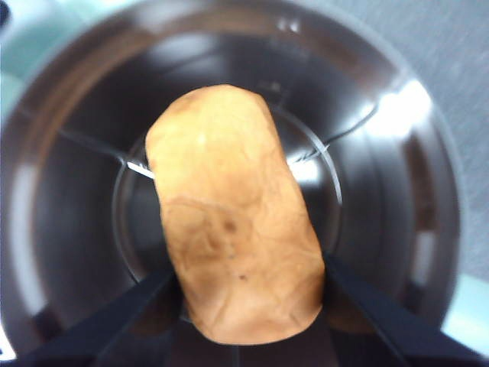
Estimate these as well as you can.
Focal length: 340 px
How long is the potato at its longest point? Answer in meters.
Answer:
Estimated 0.086 m.
